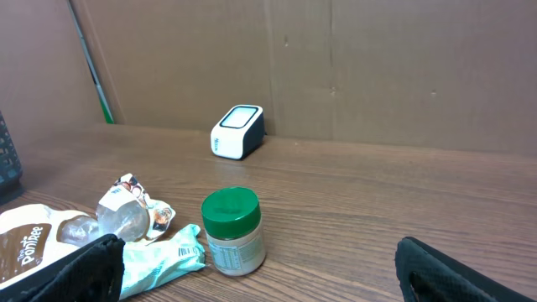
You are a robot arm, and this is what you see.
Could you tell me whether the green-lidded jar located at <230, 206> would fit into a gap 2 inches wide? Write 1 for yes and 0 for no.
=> 0
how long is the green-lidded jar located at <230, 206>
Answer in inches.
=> About 4.0 inches.
